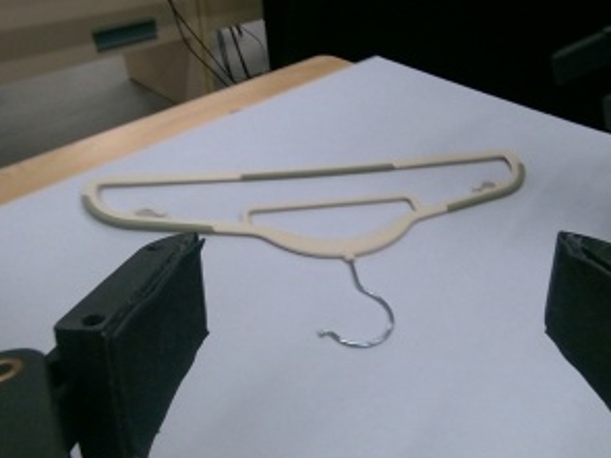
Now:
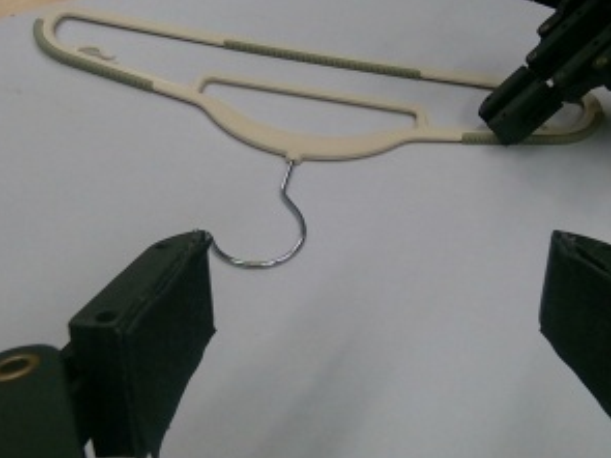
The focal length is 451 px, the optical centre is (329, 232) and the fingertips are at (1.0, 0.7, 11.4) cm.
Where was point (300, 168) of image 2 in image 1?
[357, 264]
